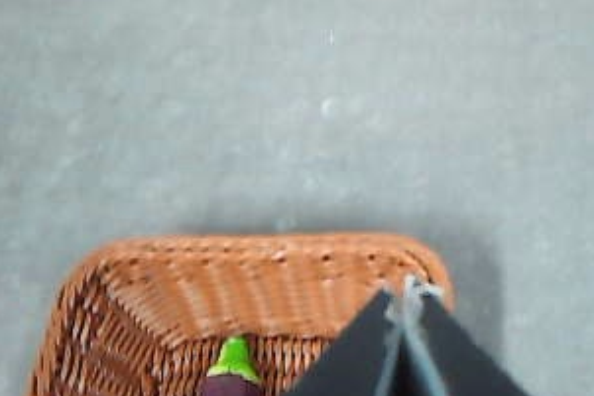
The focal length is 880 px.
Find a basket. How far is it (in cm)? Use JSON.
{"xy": [146, 312], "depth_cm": 45.4}
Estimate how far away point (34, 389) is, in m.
0.408
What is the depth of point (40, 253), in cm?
52.2
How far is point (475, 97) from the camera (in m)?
0.546
